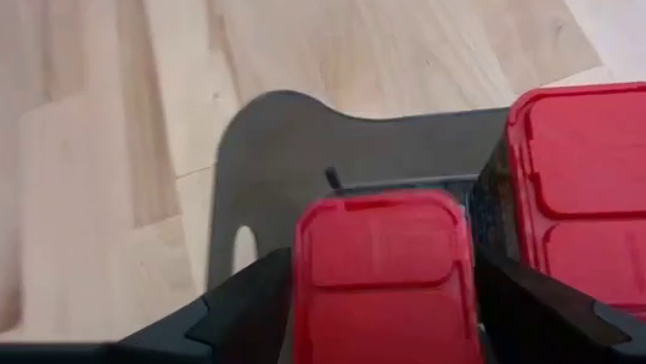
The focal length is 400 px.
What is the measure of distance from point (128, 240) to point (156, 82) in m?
0.10

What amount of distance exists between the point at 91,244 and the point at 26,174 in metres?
0.07

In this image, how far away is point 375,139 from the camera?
20.7 centimetres

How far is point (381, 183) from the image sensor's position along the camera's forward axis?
19.7 cm

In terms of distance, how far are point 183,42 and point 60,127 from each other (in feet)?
0.30

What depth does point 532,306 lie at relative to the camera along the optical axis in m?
0.07

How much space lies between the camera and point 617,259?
0.294 ft

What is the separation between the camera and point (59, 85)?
261 millimetres

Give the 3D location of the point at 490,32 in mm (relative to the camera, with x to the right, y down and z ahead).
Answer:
(93, -83, 215)

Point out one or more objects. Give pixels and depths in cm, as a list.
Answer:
- lid (380, 238): 9.7 cm
- red tin (380, 278): 9.3 cm
- handle cut-out (241, 238): 20.3 cm

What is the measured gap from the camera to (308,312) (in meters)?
0.09

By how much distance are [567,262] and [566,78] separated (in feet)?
0.48

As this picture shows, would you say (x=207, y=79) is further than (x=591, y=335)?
Yes

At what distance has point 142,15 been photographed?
26.9 centimetres

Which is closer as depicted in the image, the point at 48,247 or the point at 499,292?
the point at 499,292

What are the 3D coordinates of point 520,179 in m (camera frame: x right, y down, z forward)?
(0.053, -0.001, 0.102)

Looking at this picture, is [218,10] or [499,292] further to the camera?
[218,10]

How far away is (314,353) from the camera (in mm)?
90
